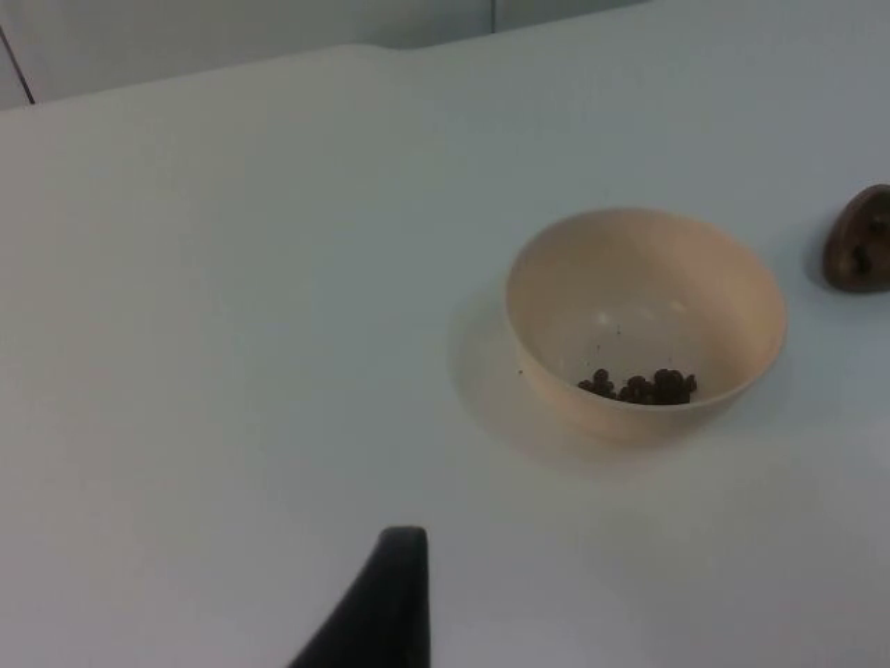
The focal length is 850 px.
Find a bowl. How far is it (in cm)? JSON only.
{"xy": [643, 324], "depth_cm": 51.7}
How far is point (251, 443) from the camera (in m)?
0.47
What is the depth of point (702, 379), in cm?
49.6
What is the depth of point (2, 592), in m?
0.42
